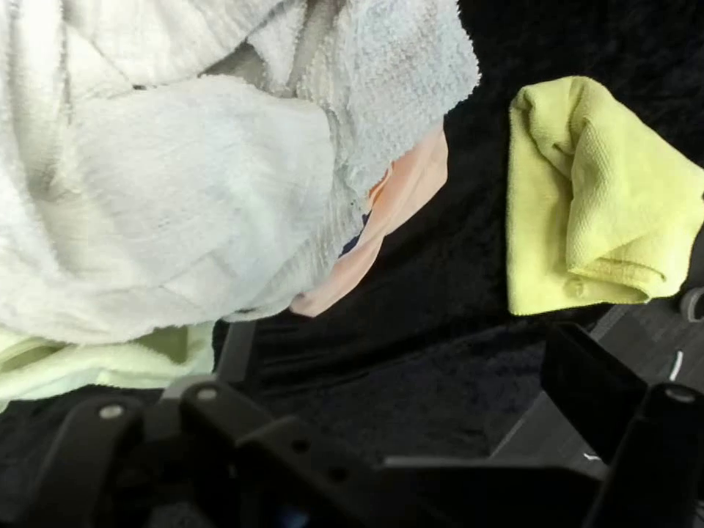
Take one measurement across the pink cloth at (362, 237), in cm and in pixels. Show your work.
Actual span ≈ 15.4 cm
Endpoints: (298, 313), (445, 141)
Apparent span = sqrt((445 - 298)^2 + (313 - 141)^2) = 226 px
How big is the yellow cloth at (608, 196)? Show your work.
Actual span ≈ 15.0 cm
Endpoints: (608, 91), (608, 301)
Apparent span = 301 - 91 = 210 px
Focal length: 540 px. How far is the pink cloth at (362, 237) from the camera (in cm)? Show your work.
Depth = focal length * actual span / apparent span = 540 * 15.4 / 226 = 36.8 cm
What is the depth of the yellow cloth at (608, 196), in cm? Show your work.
Depth = focal length * actual span / apparent span = 540 * 15.0 / 210 = 38.6 cm
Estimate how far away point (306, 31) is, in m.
0.215
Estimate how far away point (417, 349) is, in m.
0.405
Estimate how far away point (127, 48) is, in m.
0.231
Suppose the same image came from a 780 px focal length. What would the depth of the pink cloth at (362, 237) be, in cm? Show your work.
Depth = focal length * actual span / apparent span = 780 * 15.4 / 226 = 53.2 cm
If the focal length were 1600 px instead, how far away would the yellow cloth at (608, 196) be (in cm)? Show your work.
Depth = focal length * actual span / apparent span = 1600 * 15.0 / 210 = 114.3 cm
